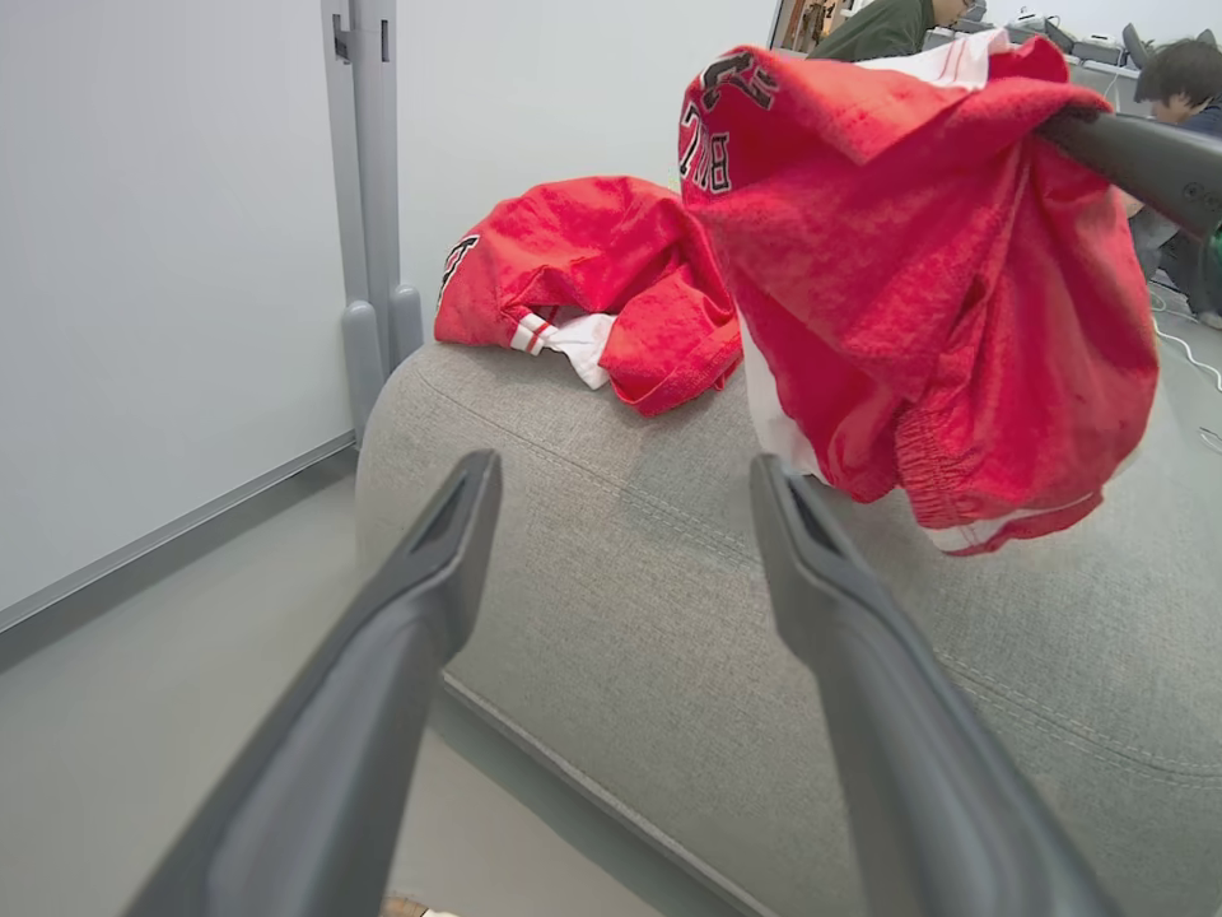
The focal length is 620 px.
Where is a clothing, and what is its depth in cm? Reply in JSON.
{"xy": [920, 240], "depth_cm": 21.9}
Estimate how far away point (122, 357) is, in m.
0.486
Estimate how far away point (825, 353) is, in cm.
24.9
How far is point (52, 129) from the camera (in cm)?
38.8
